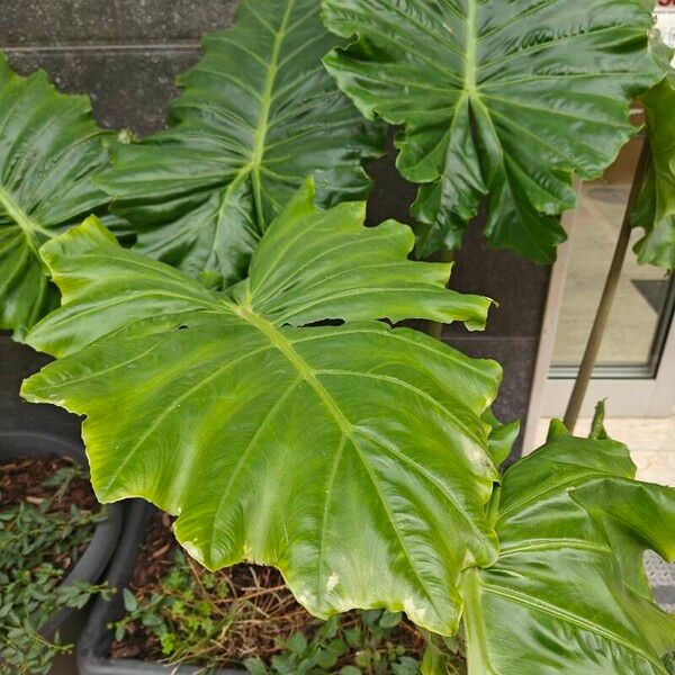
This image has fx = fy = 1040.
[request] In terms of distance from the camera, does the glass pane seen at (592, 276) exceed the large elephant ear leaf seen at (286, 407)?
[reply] yes
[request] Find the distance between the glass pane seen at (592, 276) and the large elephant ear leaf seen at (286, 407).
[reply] 131.0cm
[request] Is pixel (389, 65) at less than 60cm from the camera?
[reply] no
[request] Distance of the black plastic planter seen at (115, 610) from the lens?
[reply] 148.3cm
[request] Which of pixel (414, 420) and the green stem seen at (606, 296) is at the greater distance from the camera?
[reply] the green stem seen at (606, 296)
